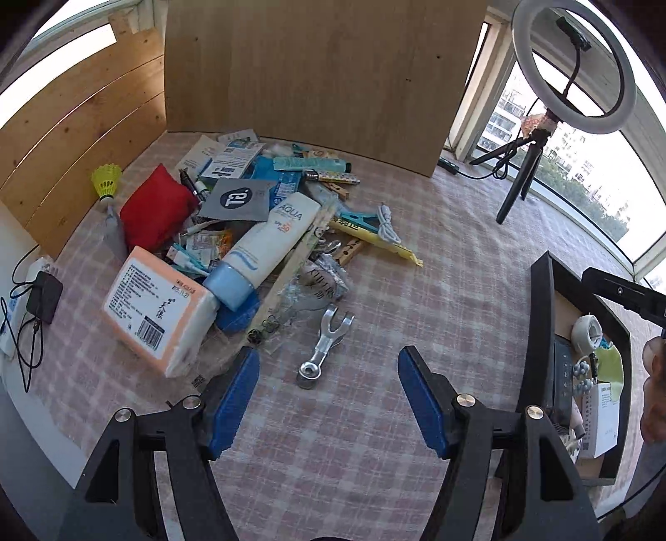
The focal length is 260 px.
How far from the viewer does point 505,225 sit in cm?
36.0

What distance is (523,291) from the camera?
29.7 cm

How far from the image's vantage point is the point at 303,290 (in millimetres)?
238

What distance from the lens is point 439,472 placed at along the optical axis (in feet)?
0.599

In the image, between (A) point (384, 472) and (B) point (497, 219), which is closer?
(A) point (384, 472)

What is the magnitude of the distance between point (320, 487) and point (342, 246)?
25.3 cm

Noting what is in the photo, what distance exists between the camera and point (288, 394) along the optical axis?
213 mm

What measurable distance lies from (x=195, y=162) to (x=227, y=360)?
0.297m

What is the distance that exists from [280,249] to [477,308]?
239mm

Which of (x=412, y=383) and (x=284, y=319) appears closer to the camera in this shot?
(x=412, y=383)

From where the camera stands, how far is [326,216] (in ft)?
0.870

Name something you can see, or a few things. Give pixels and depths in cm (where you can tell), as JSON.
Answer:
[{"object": "yellow shuttlecock", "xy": [106, 179]}, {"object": "slatted panel", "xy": [79, 137]}, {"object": "black tripod", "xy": [524, 175], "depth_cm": 30.5}, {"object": "red pouch", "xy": [156, 208], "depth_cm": 24.4}, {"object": "wooden board", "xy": [325, 79], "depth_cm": 30.3}, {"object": "orange tissue pack", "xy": [160, 308], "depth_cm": 18.4}]

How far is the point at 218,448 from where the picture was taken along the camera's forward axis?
0.060 metres

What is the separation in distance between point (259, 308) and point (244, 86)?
14.96 inches

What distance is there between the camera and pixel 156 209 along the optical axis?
24.4 cm

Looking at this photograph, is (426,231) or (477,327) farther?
(426,231)

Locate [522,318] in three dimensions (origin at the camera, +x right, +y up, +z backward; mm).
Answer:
(266, -51, -275)

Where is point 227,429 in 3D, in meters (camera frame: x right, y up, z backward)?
(-0.034, -0.050, -0.071)
